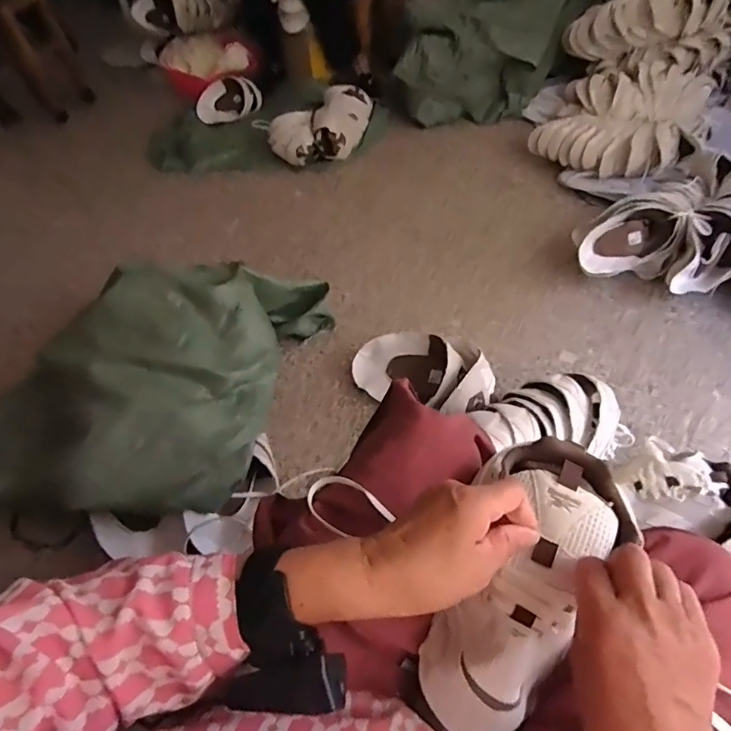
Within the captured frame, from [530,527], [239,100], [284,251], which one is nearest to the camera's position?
[530,527]

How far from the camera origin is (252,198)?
1.439 m

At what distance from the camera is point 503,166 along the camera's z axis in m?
1.479

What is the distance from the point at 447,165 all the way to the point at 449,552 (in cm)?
142.7

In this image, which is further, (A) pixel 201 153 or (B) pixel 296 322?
(A) pixel 201 153

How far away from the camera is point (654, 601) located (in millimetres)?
274

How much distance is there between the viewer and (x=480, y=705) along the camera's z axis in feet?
1.105

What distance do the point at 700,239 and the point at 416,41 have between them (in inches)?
39.11

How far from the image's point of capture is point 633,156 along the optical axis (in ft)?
4.176

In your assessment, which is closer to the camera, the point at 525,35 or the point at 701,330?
the point at 701,330

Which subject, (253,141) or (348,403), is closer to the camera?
(348,403)

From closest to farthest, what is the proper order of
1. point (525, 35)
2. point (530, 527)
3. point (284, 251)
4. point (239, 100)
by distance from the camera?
point (530, 527) < point (284, 251) < point (525, 35) < point (239, 100)

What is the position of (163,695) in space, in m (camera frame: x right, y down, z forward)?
(-0.122, 0.201, 0.292)

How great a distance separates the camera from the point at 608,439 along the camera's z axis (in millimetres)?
818

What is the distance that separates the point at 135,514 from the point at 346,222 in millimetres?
933

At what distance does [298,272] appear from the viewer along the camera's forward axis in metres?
1.224

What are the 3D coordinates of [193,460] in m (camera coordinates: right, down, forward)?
(-0.273, 0.150, 0.762)

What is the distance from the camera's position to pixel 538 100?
1.615 meters

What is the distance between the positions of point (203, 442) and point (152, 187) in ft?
3.263

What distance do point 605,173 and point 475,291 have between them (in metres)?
0.551

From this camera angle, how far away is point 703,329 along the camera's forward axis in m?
1.050

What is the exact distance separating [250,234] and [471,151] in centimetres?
74.9

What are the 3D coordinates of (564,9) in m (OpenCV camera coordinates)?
(0.675, -1.210, 1.634)
